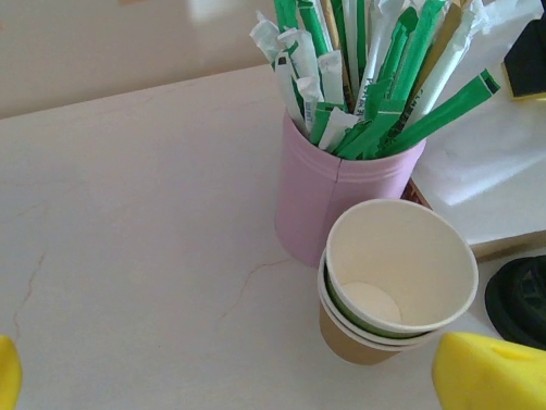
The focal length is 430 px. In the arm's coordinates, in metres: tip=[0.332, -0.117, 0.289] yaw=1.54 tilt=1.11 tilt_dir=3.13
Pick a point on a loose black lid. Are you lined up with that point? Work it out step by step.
Loose black lid: at (533, 301)
Going straight down, the gripper lands: below the image
Error right in the image ~ 0.235 m
Error up in the image ~ 0.112 m
Image right, in the arm's axes = (cos(yaw), sin(yaw)) = (cos(1.54), sin(1.54)) = (0.031, 1.000)
Image up, in the arm's axes = (-sin(yaw), cos(yaw)) = (-1.000, 0.031)
Move = error right * image right + error up * image up = 0.235 * (0.031, 1.000) + 0.112 * (-1.000, 0.031) = (-0.105, 0.238) m
New position = tip + move = (0.332, -0.117) + (-0.105, 0.238) = (0.227, 0.121) m
Distance to move = sqrt((-0.105)**2 + 0.238**2) = 0.260 m
Lined up (within 0.02 m)? 0.260 >= 0.02, so no
